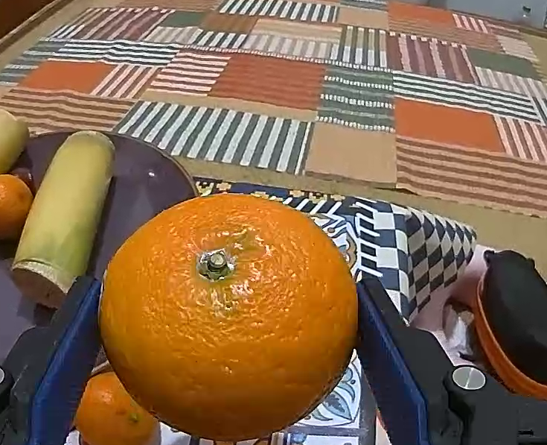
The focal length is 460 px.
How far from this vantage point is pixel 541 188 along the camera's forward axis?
0.59m

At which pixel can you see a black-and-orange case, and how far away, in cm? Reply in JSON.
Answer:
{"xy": [528, 336], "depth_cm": 30.2}

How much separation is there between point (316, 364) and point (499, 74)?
3.089 ft

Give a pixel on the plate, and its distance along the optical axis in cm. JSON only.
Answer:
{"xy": [156, 180], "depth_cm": 26.3}

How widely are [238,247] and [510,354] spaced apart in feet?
1.00

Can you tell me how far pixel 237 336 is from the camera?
0.297 feet

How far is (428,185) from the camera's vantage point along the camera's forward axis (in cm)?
58.9

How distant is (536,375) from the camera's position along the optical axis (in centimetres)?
29.0

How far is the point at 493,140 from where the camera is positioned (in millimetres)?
669

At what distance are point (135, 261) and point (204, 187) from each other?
19.1 centimetres

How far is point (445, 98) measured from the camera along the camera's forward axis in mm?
754

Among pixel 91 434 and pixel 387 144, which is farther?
pixel 387 144

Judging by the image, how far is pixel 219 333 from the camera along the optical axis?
0.09m

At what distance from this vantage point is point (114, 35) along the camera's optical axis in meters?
0.92

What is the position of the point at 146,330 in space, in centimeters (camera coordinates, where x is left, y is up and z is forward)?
(2.6, -2.3, 9.2)

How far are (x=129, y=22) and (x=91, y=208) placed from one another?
0.91 metres

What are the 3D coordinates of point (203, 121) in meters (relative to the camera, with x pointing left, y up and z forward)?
(0.105, 0.152, 0.676)

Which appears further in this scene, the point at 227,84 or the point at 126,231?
the point at 227,84

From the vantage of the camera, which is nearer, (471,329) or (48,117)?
(471,329)
